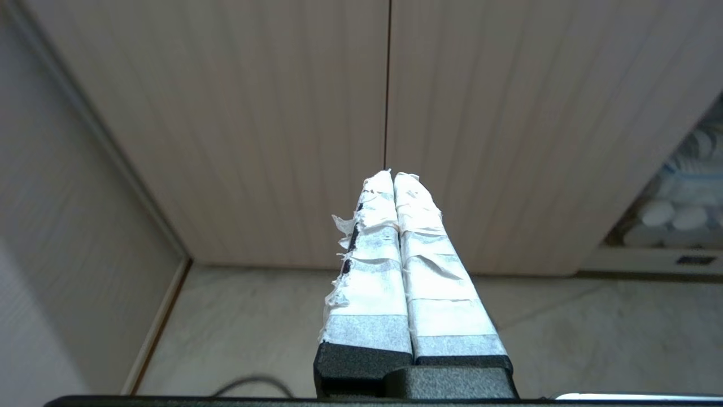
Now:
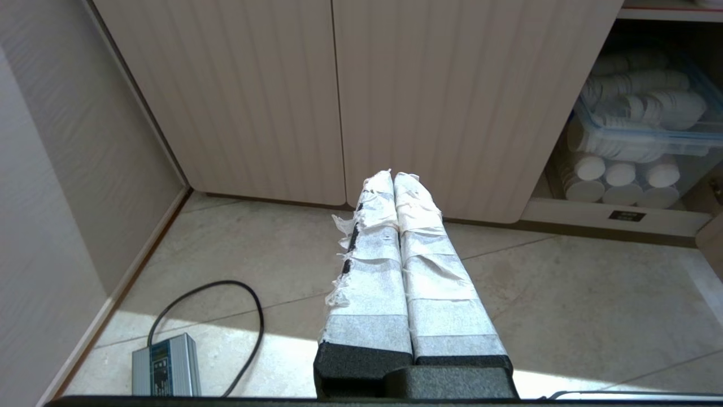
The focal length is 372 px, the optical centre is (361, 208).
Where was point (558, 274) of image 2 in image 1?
[626, 330]
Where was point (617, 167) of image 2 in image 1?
[687, 210]
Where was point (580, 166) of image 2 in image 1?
[646, 212]
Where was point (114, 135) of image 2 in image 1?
[102, 222]
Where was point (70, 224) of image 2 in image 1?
[55, 350]
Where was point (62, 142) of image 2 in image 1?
[37, 250]
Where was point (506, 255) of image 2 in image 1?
[564, 311]
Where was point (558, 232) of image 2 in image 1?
[613, 277]
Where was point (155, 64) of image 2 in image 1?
[151, 135]
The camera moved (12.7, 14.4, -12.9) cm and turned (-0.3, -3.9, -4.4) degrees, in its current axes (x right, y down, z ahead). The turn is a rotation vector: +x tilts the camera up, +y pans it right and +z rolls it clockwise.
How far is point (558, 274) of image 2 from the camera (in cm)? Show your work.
In image 1: (626, 330)
Lens distortion: small
Corrected for the turn = (626, 330) rotated by (0.3, 3.9, 4.4) degrees = (655, 356)
Shift in x = 655 − 558 = 97 px
Pixels from centre = 655 − 361 = 294 px
Depth = (focal length × move right − pixels from centre × move ahead) / shift = (372 × 12.7 − 294 × (-12.9)) / 97 = (4724.4 − (-3792.6)) / 97 = 8517 / 97 = 87.8 cm
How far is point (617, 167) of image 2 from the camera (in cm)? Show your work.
In image 1: (687, 210)
Lens distortion: small
Corrected for the turn = (687, 210) rotated by (0.3, 3.9, 4.4) degrees = (733, 236)
Shift in x = 733 − 617 = 116 px
Pixels from centre = 733 − 361 = 372 px
Depth = (focal length × move right − pixels from centre × move ahead) / shift = (372 × 12.7 − 372 × (-12.9)) / 116 = (4724.4 − (-4798.8)) / 116 = 9523.2 / 116 = 82.1 cm
